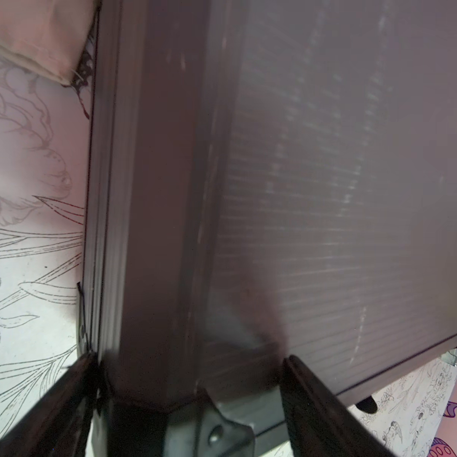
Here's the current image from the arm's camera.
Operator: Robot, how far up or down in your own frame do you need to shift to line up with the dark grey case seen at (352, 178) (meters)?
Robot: up by 0.060 m
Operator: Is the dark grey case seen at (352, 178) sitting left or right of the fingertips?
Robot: right
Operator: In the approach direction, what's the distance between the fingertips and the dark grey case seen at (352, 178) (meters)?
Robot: ~0.027 m
